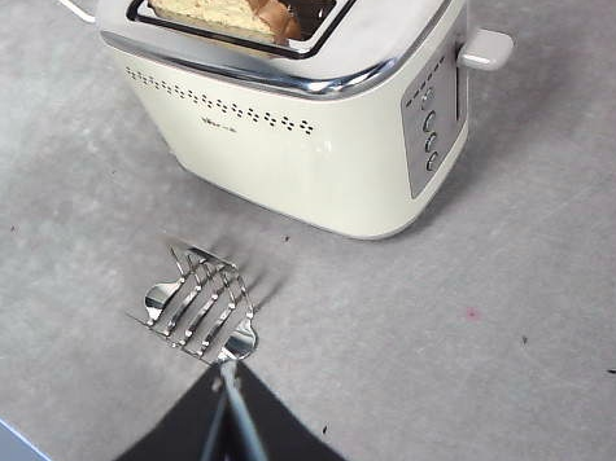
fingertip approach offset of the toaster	10 inches
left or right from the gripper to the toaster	Right
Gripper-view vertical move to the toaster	Up
